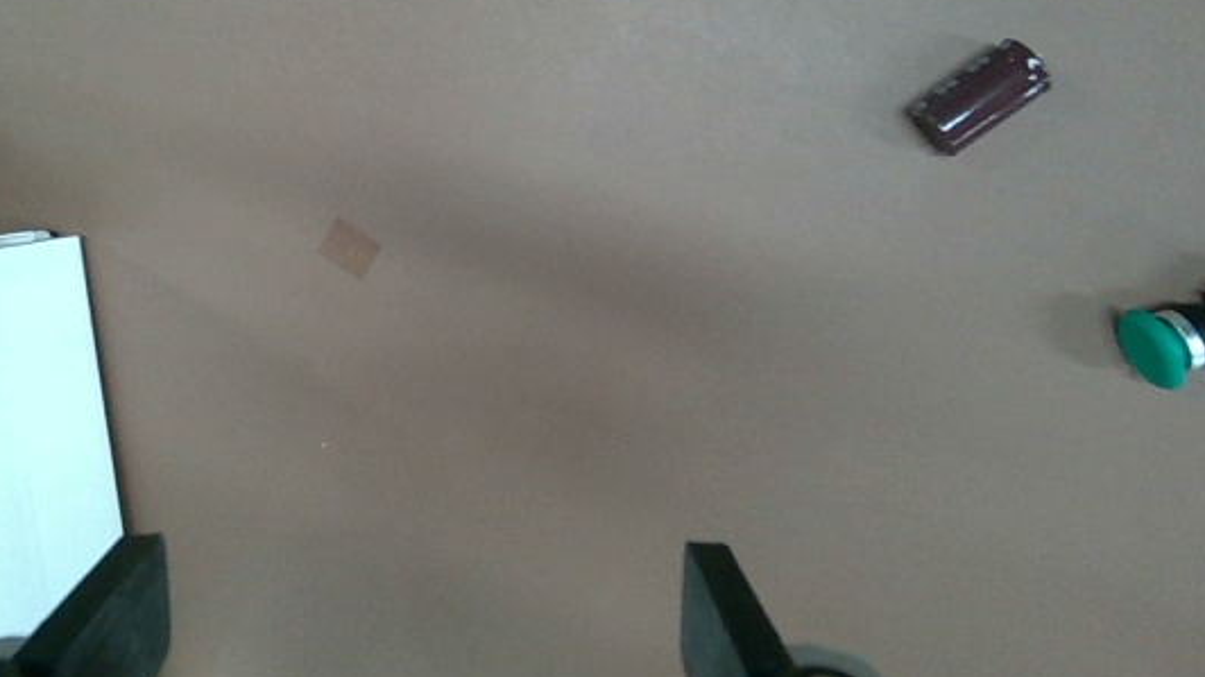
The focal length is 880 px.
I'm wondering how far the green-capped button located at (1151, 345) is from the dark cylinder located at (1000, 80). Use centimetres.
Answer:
~14.1 cm.
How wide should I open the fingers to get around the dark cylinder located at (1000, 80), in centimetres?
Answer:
~3.0 cm.
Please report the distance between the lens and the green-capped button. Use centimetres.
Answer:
~39.7 cm.
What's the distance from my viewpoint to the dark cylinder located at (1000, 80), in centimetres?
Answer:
~38.9 cm.
